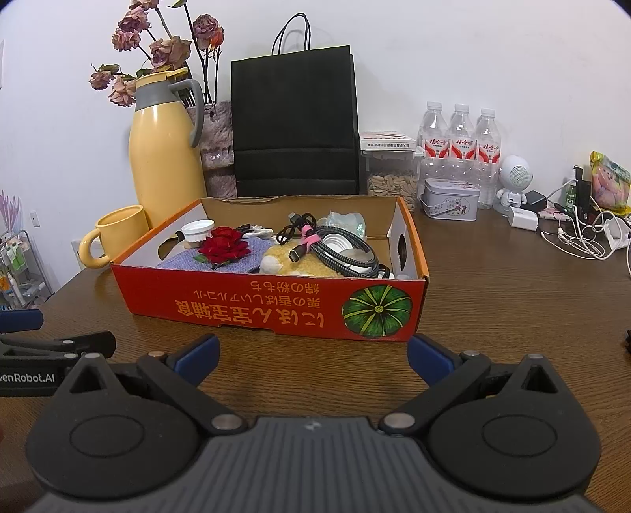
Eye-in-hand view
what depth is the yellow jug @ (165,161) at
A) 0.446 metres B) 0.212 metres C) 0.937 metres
A)
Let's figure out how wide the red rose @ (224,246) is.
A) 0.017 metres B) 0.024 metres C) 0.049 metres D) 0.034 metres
C)
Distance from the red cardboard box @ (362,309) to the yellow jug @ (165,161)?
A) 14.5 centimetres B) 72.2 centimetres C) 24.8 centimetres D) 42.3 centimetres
D)
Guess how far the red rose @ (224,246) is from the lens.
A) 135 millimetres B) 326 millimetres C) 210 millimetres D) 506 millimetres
B)
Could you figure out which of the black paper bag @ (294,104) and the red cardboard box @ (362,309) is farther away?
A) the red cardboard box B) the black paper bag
B)
